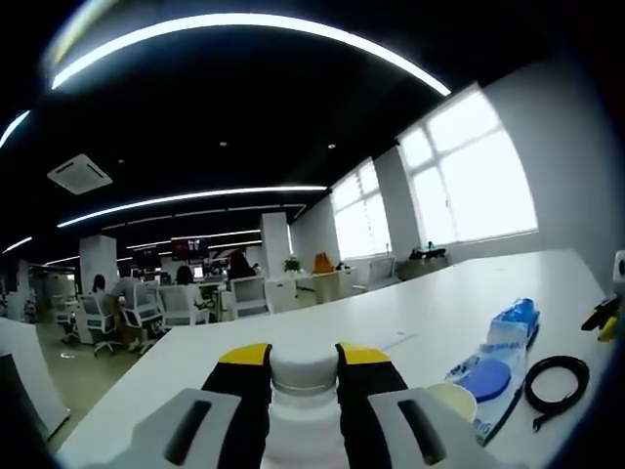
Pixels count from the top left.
The camera sees the point at <394, 149> at a depth of 2.94 m.
The camera sees the bottle located at <304, 363> at a depth of 0.08 m.
The camera sees the point at <402, 159> at a depth of 2.83 m.
The camera sees the point at <357, 357> at a depth of 0.09 m.
The camera sees the point at <468, 314> at a depth of 0.44 m.
The camera sees the point at <180, 261> at a depth of 2.99 m.
